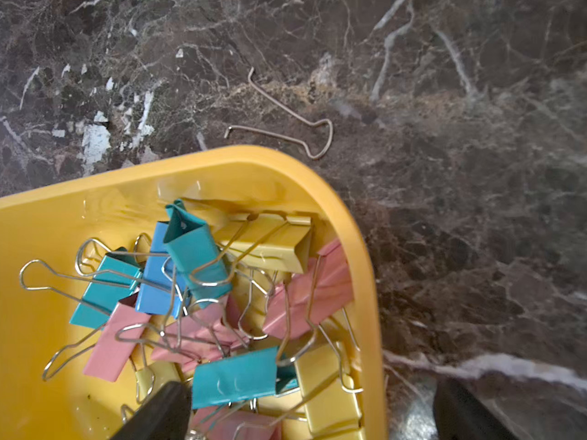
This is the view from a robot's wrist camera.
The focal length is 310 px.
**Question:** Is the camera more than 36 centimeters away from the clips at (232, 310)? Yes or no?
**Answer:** No.

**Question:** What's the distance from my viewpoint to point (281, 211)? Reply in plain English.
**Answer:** I'd estimate 15.6 centimeters.

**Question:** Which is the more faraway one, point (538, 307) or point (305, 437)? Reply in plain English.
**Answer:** It's point (305, 437).

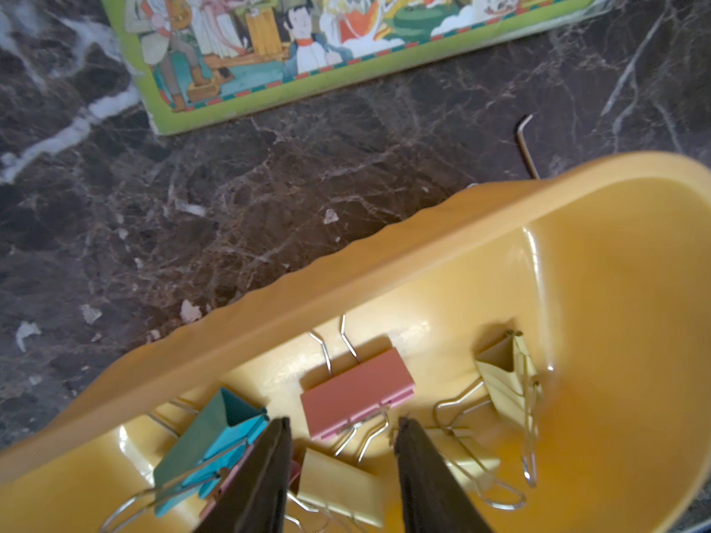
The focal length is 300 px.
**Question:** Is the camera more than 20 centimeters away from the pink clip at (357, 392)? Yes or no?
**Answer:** No.

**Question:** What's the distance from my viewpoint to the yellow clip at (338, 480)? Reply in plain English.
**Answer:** I'd estimate 14.9 centimeters.

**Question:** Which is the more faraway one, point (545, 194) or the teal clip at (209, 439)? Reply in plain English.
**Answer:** It's the teal clip at (209, 439).

